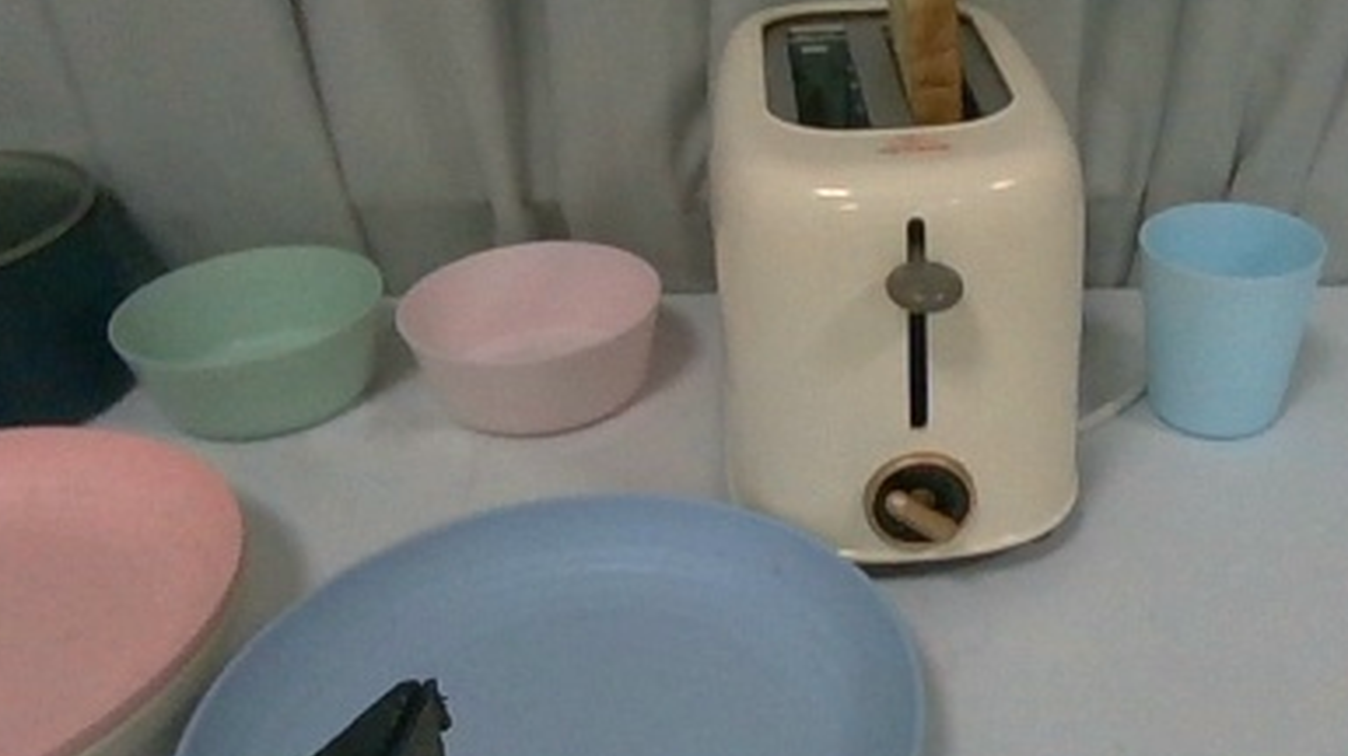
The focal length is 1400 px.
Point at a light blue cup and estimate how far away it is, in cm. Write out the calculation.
Position in the image: (1209, 393)
Opposite edges: (1232, 204), (1232, 435)
Size in the image = 435 - 204 = 231 px
True size ~ 10.3 cm
Depth = focal length * true size / size in the image = 1400 * 10.3 / 231 = 62.4 cm
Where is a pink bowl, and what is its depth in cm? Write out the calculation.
Position in the image: (554, 358)
Opposite edges: (404, 337), (649, 337)
Size in the image = 649 - 404 = 245 px
True size ~ 11.3 cm
Depth = focal length * true size / size in the image = 1400 * 11.3 / 245 = 64.6 cm
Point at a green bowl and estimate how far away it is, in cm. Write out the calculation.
Position in the image: (267, 369)
Opposite edges: (133, 373), (374, 313)
Size in the image = sqrt((374 - 133)**2 + (373 - 313)**2) = 248 px
True size ~ 10.2 cm
Depth = focal length * true size / size in the image = 1400 * 10.2 / 248 = 57.6 cm
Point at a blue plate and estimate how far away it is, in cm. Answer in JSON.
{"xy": [681, 684], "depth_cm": 47.6}
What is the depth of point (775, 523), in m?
0.51
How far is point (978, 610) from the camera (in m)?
0.51
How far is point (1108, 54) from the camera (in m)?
0.64
